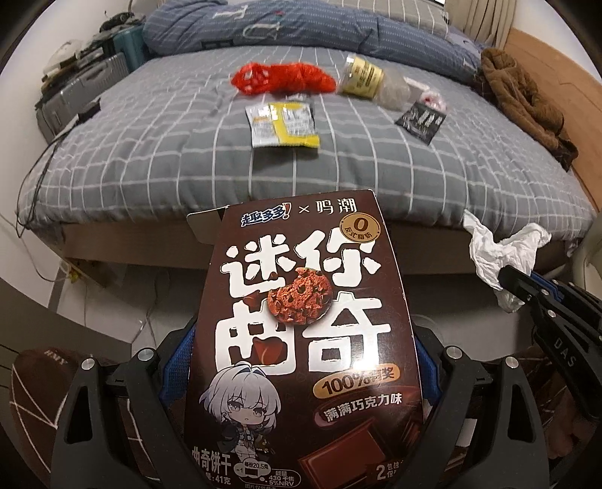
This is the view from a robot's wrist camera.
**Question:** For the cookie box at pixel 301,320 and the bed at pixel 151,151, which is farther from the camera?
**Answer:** bed

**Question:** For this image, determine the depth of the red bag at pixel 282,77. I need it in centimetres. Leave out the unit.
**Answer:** 28.7

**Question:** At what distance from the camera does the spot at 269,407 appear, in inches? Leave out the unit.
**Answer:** 2.6

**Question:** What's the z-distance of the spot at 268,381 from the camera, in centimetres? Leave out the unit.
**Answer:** 7.4

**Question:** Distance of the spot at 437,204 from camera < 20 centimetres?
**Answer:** No.

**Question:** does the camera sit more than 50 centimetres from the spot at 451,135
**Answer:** No.

